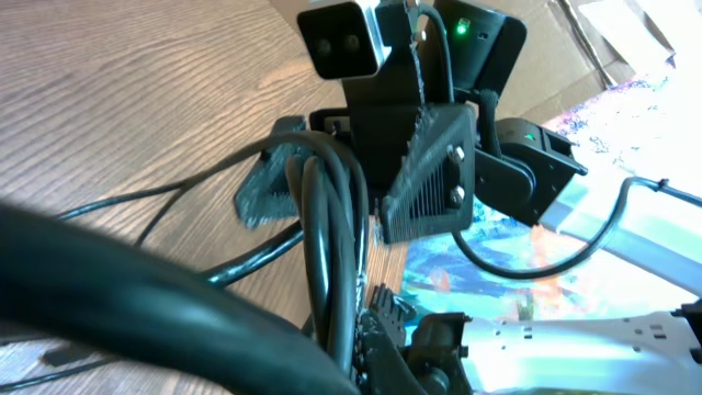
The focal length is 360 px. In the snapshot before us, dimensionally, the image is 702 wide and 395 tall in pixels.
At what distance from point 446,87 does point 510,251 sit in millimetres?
866

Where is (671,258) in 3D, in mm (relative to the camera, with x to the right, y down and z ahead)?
(237, 45, 261)

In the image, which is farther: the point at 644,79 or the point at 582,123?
the point at 582,123

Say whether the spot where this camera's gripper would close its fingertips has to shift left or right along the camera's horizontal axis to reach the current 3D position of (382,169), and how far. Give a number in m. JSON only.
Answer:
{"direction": "right", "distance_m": 0.020}

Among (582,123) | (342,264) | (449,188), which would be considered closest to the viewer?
(342,264)

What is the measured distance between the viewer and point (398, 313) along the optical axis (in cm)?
57.5

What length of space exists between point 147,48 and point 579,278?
1119mm

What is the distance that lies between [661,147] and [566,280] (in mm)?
430

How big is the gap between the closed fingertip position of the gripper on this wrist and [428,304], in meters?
1.200

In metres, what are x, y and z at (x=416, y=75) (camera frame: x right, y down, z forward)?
(0.037, -0.070, 0.204)

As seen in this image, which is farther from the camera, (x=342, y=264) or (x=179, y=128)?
(x=179, y=128)

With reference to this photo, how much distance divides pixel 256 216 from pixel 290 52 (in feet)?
2.086

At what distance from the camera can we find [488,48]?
9.54 inches

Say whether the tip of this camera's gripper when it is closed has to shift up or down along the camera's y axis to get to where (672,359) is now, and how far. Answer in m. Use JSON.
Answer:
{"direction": "down", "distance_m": 0.098}

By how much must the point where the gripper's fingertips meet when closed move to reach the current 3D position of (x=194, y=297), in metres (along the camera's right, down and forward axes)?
(-0.021, -0.020, -0.046)

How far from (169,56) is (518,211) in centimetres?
48.8

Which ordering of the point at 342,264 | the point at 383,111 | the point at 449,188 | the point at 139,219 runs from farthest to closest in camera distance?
the point at 139,219 > the point at 383,111 > the point at 449,188 > the point at 342,264

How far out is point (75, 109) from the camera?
1.205 ft

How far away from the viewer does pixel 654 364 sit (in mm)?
297

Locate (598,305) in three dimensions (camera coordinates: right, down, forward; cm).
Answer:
(70.8, 30.9, 101.5)

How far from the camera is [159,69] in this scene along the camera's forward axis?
0.470 m

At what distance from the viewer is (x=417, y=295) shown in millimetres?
1208

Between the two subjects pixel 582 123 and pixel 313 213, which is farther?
pixel 582 123

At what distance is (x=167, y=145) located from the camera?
429mm

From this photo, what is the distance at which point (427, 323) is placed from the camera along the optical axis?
0.426 meters

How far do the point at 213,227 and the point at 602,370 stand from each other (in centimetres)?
42.3

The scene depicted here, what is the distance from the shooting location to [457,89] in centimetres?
26.2
